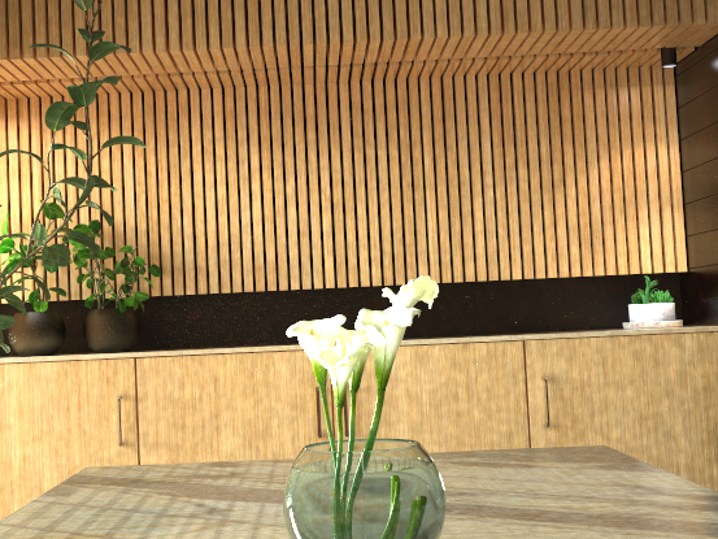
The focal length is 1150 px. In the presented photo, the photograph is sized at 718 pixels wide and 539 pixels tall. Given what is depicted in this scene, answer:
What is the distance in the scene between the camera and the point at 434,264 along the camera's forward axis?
7.94m

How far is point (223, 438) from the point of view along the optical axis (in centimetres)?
723

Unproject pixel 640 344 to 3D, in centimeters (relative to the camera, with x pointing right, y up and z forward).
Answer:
(176, -47, 736)

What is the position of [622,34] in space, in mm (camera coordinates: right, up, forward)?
(1591, 1424, 7072)

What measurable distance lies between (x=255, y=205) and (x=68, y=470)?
85.4 inches

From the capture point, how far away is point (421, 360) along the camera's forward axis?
23.9 feet

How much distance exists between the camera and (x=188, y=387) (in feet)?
23.7

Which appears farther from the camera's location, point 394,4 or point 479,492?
point 394,4

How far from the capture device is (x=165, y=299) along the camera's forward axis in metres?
8.05

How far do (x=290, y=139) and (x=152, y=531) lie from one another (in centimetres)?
550

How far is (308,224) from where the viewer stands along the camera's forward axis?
8.13 metres

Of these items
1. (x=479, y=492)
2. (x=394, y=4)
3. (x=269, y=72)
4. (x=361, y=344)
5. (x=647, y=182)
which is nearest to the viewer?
(x=361, y=344)

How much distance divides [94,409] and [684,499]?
501 centimetres

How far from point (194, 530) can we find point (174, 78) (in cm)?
530

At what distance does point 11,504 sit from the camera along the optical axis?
716 cm

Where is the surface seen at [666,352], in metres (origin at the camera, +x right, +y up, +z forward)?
(1.92, -0.52, 7.37)

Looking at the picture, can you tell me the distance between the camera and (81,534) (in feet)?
8.71

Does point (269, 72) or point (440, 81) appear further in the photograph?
point (440, 81)

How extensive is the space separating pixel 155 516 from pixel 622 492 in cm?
119

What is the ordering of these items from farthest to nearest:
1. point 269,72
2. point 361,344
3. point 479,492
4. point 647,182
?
point 647,182
point 269,72
point 479,492
point 361,344

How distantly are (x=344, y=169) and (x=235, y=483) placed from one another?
186 inches

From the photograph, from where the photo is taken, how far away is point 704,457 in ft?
24.1
